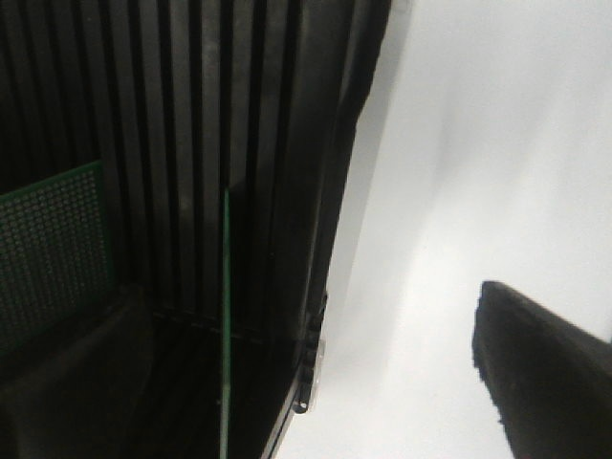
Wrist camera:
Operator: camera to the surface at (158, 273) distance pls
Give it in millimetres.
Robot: Around 191 mm.
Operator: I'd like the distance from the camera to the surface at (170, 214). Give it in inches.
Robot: The camera is 6.7 in from the surface at (170, 214).
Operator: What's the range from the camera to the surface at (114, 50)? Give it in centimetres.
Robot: I'd say 14.3 cm.
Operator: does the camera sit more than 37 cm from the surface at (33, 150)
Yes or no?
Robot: no
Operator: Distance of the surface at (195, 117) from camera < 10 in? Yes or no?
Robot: yes
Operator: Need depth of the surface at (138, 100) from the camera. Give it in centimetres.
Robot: 15.0 cm.
